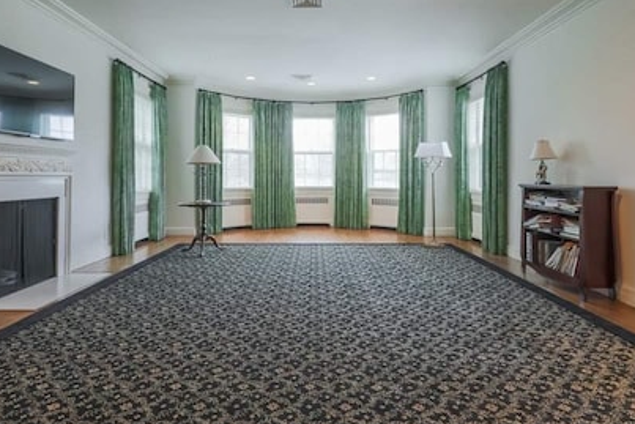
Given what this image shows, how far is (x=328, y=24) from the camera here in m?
4.19

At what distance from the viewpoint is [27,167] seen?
3.48 metres

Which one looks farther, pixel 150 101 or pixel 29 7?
pixel 150 101

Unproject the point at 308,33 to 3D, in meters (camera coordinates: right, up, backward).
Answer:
(-0.11, 1.92, -4.48)

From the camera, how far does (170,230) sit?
6.87 meters

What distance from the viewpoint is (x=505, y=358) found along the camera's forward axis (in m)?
2.46

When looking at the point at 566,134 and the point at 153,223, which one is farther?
the point at 153,223

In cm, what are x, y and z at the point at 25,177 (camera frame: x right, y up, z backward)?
(-245, 30, -348)

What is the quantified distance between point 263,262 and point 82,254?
1.91m

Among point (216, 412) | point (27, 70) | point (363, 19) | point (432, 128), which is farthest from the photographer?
point (432, 128)

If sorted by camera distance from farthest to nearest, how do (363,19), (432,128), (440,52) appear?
(432,128), (440,52), (363,19)

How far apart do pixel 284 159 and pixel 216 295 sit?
15.4ft

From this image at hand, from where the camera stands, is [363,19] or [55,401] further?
[363,19]

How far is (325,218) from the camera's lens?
835 cm

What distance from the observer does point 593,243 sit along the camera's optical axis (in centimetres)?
355

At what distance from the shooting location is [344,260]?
4.95 m

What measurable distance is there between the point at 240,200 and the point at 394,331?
5.40 metres

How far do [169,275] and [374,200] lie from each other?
183 inches

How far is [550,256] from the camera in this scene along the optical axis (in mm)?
4068

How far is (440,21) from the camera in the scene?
4172 mm

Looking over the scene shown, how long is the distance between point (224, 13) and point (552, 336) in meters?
3.64

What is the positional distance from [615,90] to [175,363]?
3743 millimetres

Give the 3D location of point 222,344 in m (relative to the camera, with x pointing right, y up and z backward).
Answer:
(-0.55, -0.76, -2.57)
